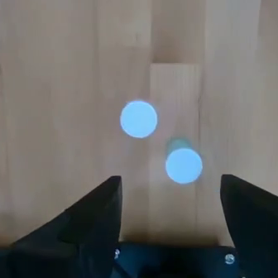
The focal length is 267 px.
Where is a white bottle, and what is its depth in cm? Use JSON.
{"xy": [138, 118], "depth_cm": 18.7}
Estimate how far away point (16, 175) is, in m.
0.269
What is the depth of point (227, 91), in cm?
24.0
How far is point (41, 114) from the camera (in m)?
0.256
